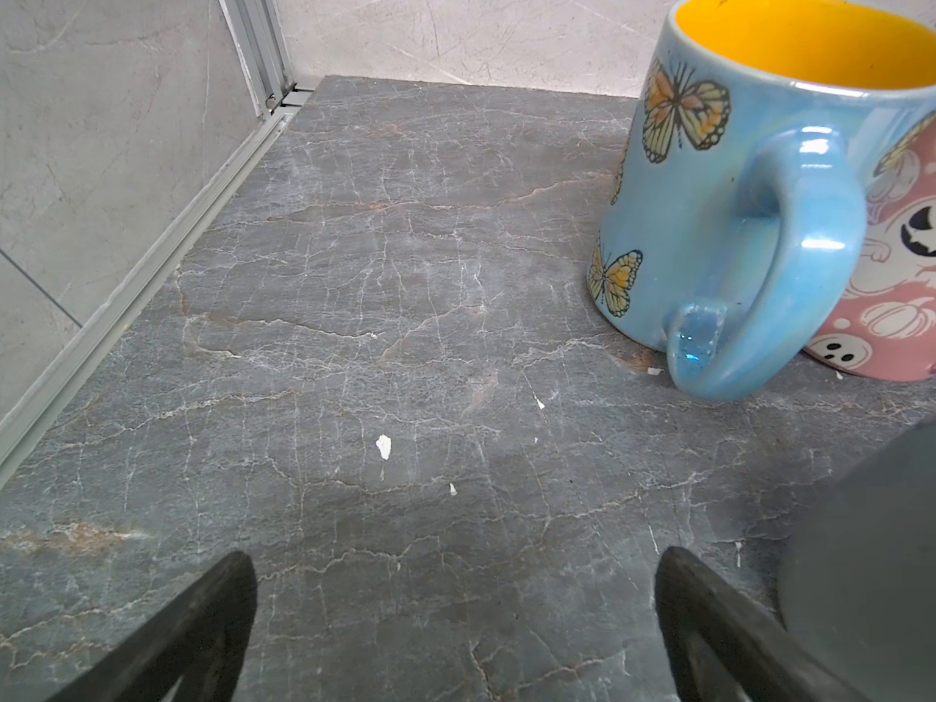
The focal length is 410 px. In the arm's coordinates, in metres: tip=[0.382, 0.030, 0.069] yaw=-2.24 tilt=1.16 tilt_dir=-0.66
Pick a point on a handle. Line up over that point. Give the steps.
Handle: pixel (800, 181)
Going straight down, the gripper lands at: (457, 625)
Offset right in the picture ≈ 0.091 m
Offset up in the picture ≈ 0.076 m
Picture right, in the arm's axes = (cos(yaw), sin(yaw)) = (cos(-2.24), sin(-2.24)) = (-0.620, -0.784)
Picture up, in the arm's axes = (-sin(yaw), cos(yaw)) = (0.784, -0.620)
Move = offset right * picture right + offset up * picture up = 0.091 * (-0.620, -0.784) + 0.076 * (0.784, -0.620) = (0.003, -0.118) m
New position = tip + move = (0.382, 0.030) + (0.003, -0.118) = (0.385, -0.088) m
Length of the move = sqrt(0.003^2 + (-0.118)^2) = 0.118 m
Lined up before the move (within 0.02 m)? 0.118 >= 0.02, so no
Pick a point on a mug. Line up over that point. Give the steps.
Mug: pixel (788, 87)
Going straight down, the gripper lands at: (457, 625)
Offset right in the picture ≈ 0.091 m
Offset up in the picture ≈ 0.096 m
Picture right, in the arm's axes = (cos(yaw), sin(yaw)) = (cos(-2.24), sin(-2.24)) = (-0.620, -0.784)
Picture up, in the arm's axes = (-sin(yaw), cos(yaw)) = (0.784, -0.620)
Move = offset right * picture right + offset up * picture up = 0.091 * (-0.620, -0.784) + 0.096 * (0.784, -0.620) = (0.019, -0.131) m
New position = tip + move = (0.382, 0.030) + (0.019, -0.131) = (0.401, -0.101) m
Length of the move = sqrt(0.019^2 + (-0.131)^2) = 0.132 m
Lined up before the move (within 0.02 m)? 0.132 >= 0.02, so no
